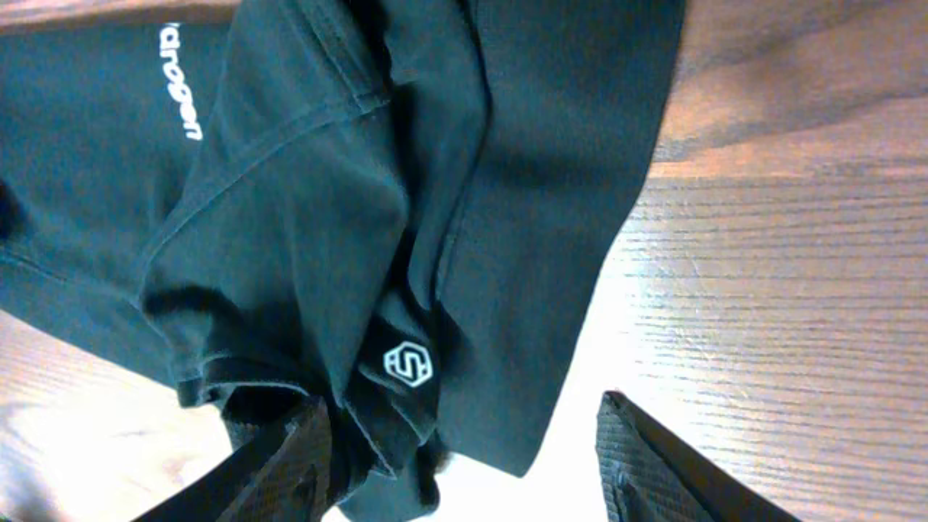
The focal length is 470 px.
> Which way should someone move the garment at pixel (324,181) so it appears centred left-to-right in the photo, with the camera unchanged?
right
> Should the small white logo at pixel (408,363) go down or up in the frame in order to reach the garment at pixel (324,181)?
up
> Does the width of the small white logo exceed 3.2 cm? Write 1 for yes and 0 for no.
0
